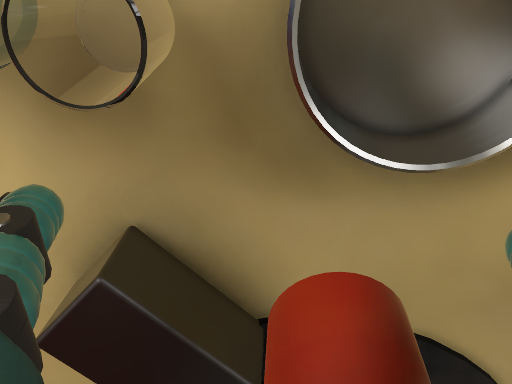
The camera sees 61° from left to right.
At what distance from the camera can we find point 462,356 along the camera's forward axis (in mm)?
256

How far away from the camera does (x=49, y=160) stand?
219 mm

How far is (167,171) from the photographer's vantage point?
21.7cm

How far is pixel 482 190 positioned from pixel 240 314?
14.3 centimetres

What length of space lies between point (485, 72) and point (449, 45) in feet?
0.066

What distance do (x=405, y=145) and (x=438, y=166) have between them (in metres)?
0.023

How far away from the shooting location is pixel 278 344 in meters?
0.116

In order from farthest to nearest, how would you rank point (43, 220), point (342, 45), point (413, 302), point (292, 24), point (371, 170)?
point (413, 302) > point (371, 170) > point (342, 45) > point (292, 24) > point (43, 220)

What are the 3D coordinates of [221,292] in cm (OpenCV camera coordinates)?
(-2.0, 5.7, 24.7)

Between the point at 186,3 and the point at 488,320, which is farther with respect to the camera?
the point at 488,320

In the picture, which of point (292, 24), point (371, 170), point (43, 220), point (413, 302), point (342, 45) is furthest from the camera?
point (413, 302)

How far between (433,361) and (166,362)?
155 millimetres

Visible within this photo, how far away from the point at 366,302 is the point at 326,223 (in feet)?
0.356

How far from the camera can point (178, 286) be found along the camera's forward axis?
0.224 metres

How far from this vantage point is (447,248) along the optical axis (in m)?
0.226

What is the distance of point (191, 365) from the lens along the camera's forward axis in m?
0.210

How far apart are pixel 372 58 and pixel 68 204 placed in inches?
6.64

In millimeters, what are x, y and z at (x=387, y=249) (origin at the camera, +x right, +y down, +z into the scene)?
(70, 30, 229)

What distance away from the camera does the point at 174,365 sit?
211 millimetres

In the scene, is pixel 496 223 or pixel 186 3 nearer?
pixel 186 3

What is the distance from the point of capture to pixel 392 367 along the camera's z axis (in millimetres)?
101

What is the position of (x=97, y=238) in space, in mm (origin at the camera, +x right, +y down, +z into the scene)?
(-88, 26, 239)
